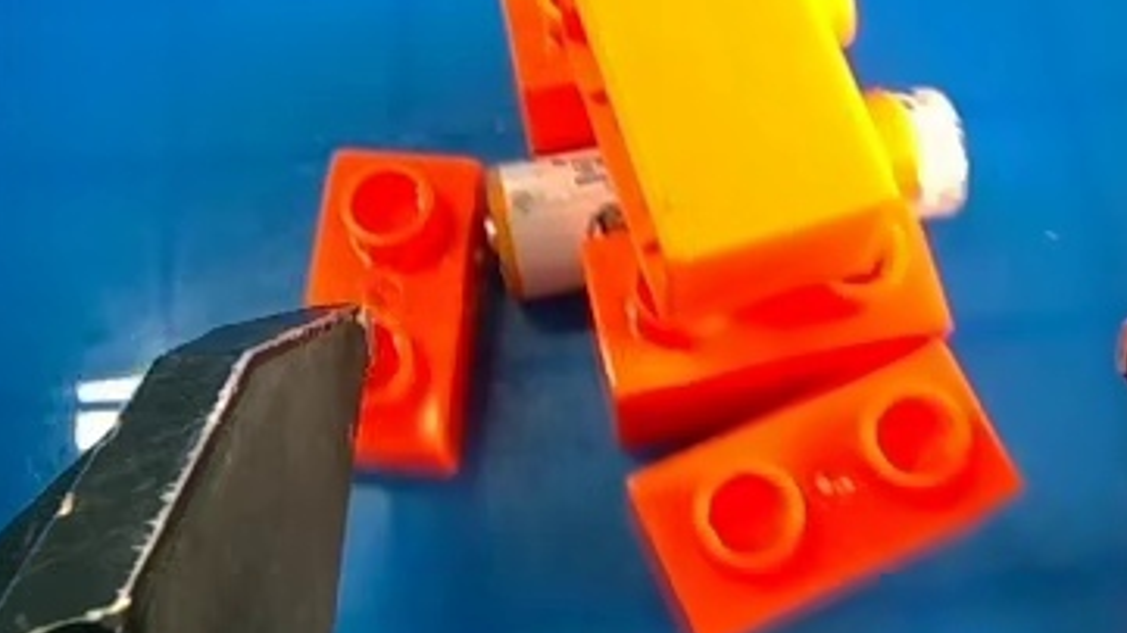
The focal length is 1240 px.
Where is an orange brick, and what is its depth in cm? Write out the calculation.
Pixel: (401, 213)
Endpoints: (376, 469), (406, 152)
Size in pixels = sqrt((406 - 376)^2 + (469 - 152)^2) = 318 px
Real size: about 3.1 cm
Depth = focal length * real size / size in pixels = 1240 * 3.1 / 318 = 12.1 cm
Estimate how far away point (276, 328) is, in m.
0.09
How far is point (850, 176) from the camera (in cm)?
9.8
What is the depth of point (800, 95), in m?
0.10
